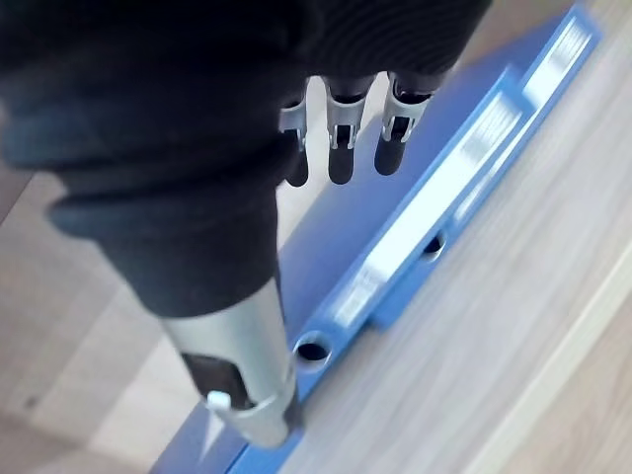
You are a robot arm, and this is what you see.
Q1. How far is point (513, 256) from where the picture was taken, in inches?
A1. 8.0

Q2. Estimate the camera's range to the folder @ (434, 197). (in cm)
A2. 22.1

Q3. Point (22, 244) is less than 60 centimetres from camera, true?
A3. yes

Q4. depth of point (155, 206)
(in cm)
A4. 4.7

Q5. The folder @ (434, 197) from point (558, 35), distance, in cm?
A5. 18.3

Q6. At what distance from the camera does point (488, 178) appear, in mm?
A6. 246

